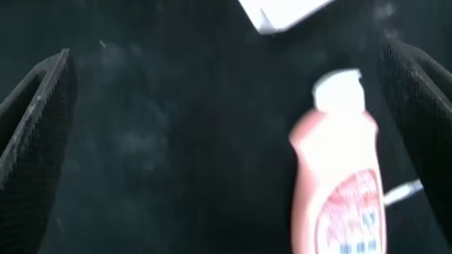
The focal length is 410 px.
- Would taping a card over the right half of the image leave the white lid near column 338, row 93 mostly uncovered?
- no
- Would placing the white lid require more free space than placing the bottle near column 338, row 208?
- no
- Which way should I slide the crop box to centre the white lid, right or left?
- right
